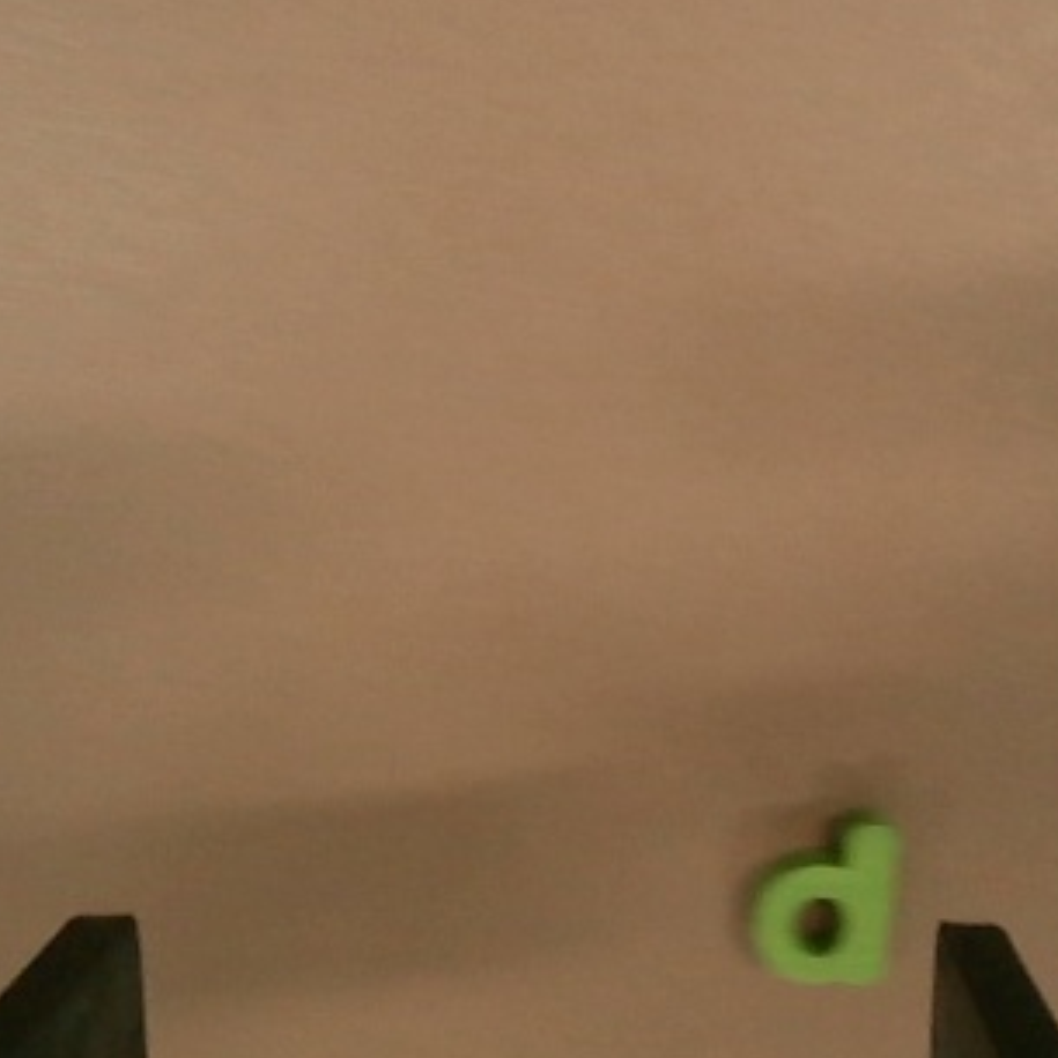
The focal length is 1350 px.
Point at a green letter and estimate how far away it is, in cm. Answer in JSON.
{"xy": [823, 910], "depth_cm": 25.3}
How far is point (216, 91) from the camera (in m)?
0.226
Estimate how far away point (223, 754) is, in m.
0.247
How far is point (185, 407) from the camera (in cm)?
23.5
